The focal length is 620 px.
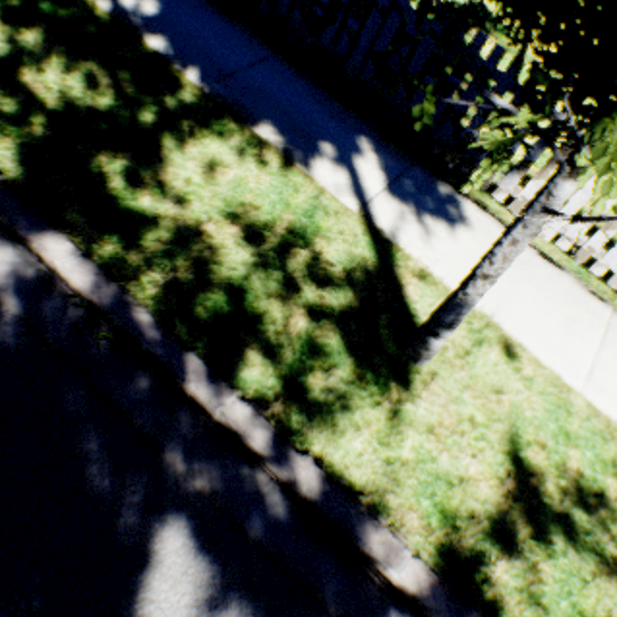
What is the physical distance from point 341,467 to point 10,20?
438 cm

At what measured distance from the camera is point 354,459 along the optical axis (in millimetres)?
3841

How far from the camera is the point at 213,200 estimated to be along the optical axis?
4606 mm

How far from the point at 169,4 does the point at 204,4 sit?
38cm

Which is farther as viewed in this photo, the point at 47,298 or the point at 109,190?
the point at 109,190

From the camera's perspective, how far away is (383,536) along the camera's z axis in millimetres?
3643

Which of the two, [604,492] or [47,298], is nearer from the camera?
[47,298]

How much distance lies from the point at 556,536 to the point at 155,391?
2642 mm

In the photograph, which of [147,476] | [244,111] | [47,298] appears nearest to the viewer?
[147,476]

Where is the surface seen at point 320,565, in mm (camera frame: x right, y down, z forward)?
(72, 1381, 3565)

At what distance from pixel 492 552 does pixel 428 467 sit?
1.93ft

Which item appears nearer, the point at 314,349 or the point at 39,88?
the point at 314,349

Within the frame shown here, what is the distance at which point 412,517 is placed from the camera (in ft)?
12.4

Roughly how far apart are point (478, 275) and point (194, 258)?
1.90 metres

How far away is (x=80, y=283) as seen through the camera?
12.7ft

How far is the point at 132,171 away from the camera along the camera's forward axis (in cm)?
449

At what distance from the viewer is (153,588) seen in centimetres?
324

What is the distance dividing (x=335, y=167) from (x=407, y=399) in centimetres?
218

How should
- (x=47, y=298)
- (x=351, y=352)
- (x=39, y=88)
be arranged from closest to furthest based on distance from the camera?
(x=47, y=298), (x=351, y=352), (x=39, y=88)

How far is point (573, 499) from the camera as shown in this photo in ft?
13.8

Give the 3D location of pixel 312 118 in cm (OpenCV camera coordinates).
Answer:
(4, -177, 557)

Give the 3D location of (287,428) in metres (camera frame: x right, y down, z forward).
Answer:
(-0.12, 0.69, 3.80)

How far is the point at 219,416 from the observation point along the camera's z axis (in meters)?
3.75
